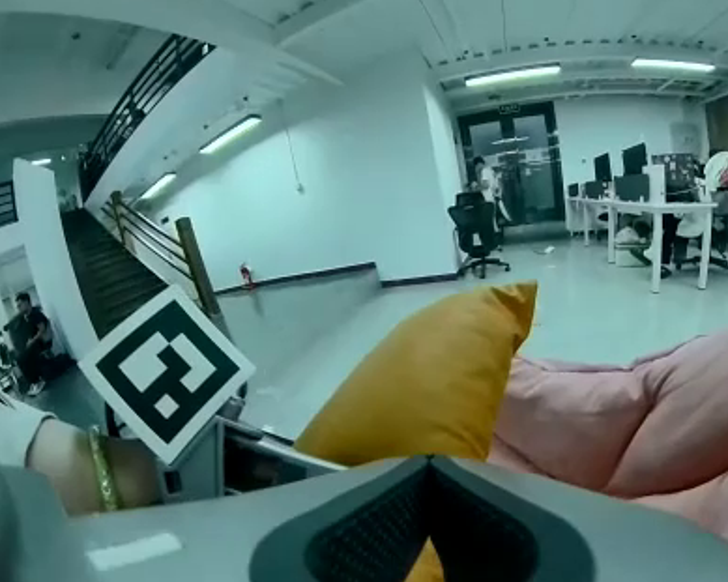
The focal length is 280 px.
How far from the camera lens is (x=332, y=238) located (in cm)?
394.3

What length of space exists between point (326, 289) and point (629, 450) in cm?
341.1

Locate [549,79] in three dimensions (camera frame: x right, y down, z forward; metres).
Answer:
(2.628, -3.441, 3.278)

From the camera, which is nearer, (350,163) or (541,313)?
(541,313)

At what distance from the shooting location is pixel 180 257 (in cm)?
379.0

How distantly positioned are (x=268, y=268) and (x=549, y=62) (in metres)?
4.952

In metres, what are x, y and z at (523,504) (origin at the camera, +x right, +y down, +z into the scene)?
(0.039, 0.057, 0.055)

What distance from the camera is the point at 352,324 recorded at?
8.934ft

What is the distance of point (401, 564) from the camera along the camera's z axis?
0.238ft

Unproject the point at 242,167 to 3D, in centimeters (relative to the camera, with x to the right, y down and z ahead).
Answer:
(-192.3, -188.7, 430.1)

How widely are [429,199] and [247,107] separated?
291.1 cm

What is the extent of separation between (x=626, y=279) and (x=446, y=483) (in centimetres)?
302.6

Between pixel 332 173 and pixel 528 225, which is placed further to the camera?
pixel 528 225

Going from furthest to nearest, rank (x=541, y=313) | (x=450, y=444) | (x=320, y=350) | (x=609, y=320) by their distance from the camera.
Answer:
(x=320, y=350)
(x=541, y=313)
(x=609, y=320)
(x=450, y=444)

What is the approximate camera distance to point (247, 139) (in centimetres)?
412.4

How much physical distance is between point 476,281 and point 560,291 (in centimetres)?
102.6

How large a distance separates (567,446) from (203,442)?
17.51 inches

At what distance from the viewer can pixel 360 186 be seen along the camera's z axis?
3551 mm

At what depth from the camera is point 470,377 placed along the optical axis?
19.3 cm

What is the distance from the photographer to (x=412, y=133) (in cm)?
310.0

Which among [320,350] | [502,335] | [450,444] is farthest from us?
[320,350]

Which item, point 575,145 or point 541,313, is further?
point 575,145

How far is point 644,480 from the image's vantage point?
0.576 feet
